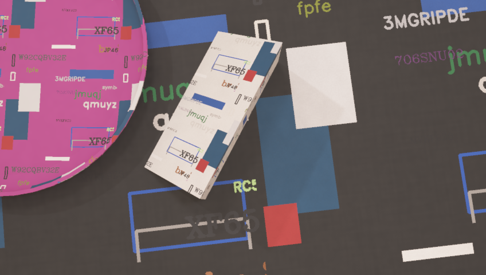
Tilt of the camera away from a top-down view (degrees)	7
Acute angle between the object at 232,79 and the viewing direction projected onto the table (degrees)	29
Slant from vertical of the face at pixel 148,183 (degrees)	90
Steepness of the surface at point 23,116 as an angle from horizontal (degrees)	0
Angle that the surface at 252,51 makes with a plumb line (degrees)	45
